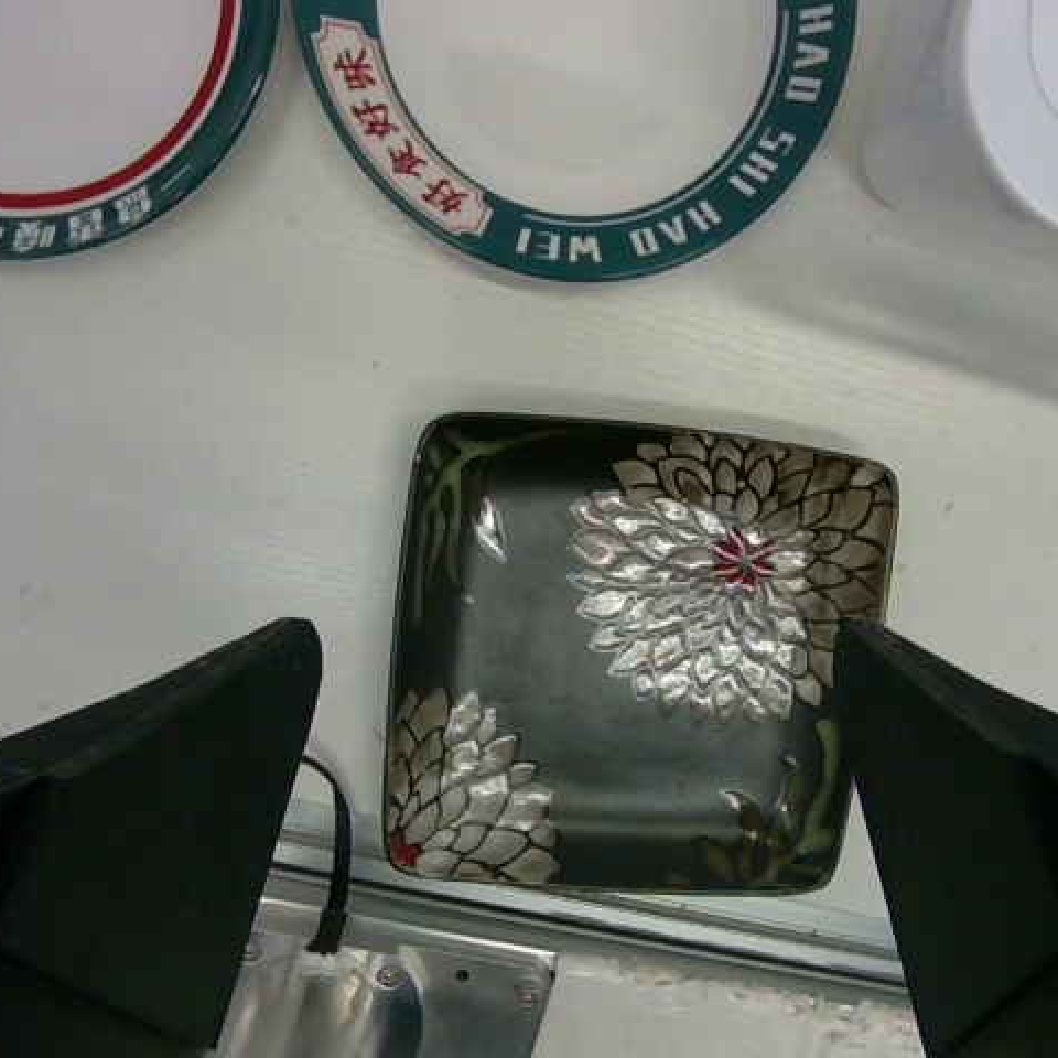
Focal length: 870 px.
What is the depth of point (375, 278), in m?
0.33
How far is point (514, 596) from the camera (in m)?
0.34
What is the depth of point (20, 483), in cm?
32.6
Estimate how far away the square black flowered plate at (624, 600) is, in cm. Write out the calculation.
Real size ≈ 19.1 cm
Edges: (617, 888), (659, 427)
Apparent size = √((659 - 617)² + (888 - 427)²) = 463 px
Depth = focal length × real size / apparent size = 870 × 19.1 / 463 = 35.9 cm
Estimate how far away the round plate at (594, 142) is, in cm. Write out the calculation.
Real size ≈ 16.9 cm
Edges: (344, 141), (816, 141)
Apparent size = 816 - 344 = 472 px
Depth = focal length × real size / apparent size = 870 × 16.9 / 472 = 31.2 cm
